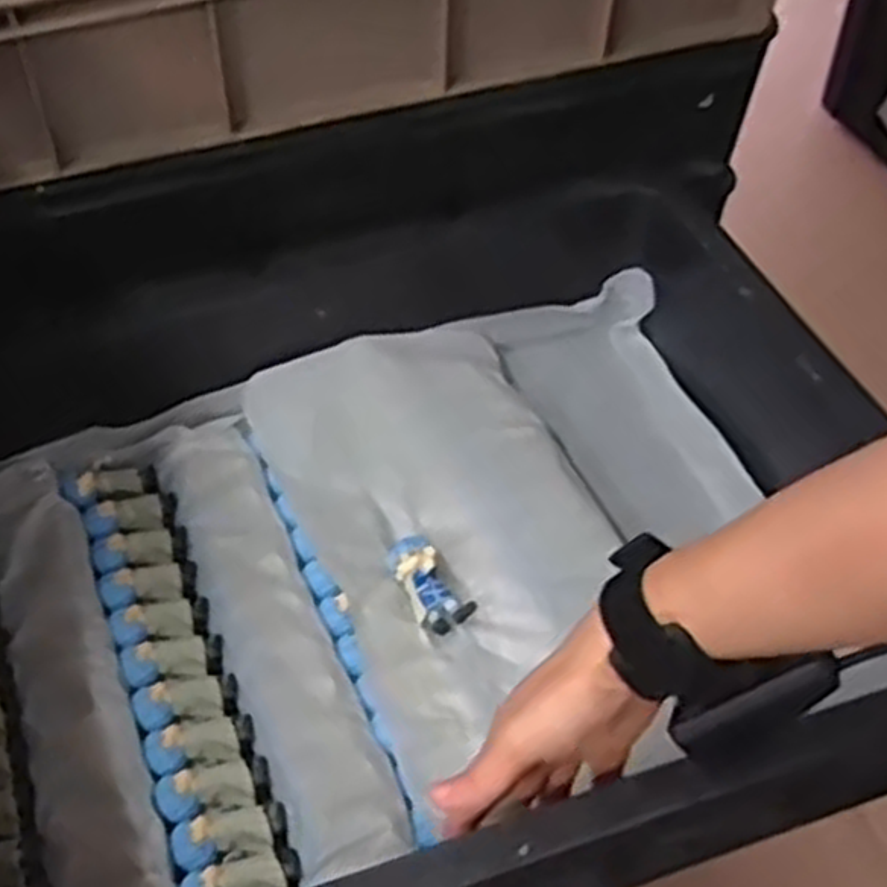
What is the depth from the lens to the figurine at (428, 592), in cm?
62.9
